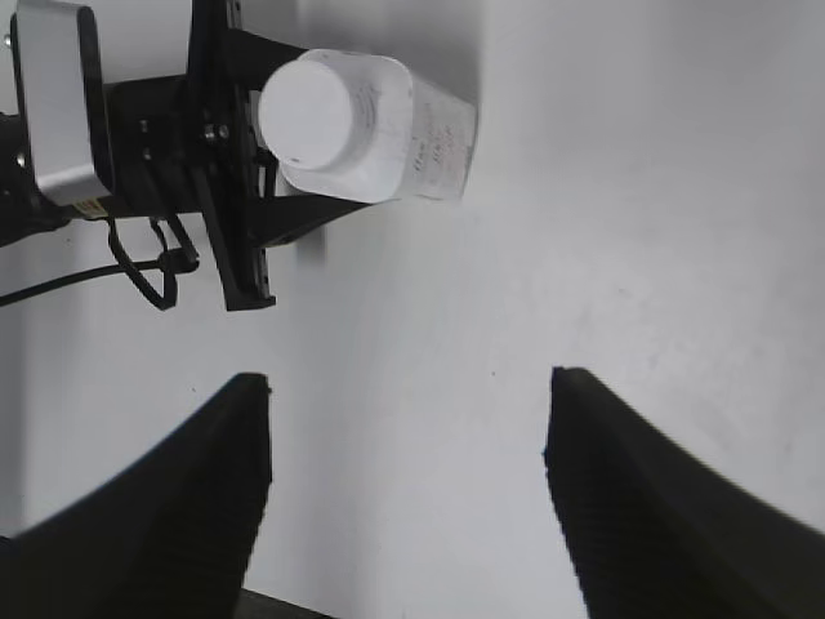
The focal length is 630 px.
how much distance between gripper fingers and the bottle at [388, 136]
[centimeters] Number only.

14.7

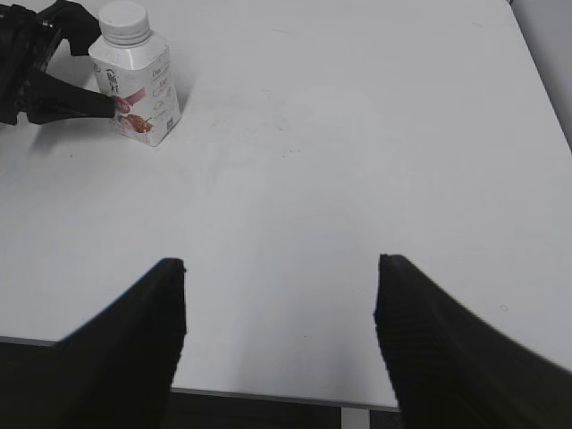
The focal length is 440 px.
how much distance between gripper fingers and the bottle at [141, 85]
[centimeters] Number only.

32.7

